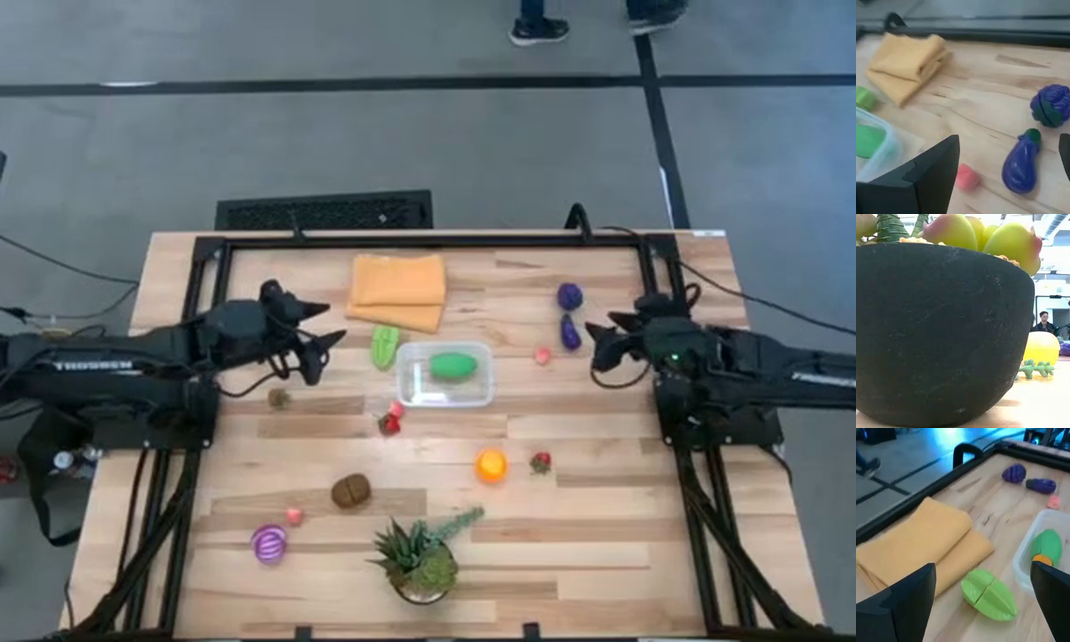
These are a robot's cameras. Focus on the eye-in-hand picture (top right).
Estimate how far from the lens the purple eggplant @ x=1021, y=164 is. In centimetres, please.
19 cm.
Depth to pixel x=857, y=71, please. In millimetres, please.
558 mm.
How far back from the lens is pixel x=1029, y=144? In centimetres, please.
20 cm.
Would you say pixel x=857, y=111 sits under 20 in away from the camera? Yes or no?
Yes.
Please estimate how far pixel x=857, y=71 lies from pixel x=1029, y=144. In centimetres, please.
52 cm.
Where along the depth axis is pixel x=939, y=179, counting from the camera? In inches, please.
3 in.
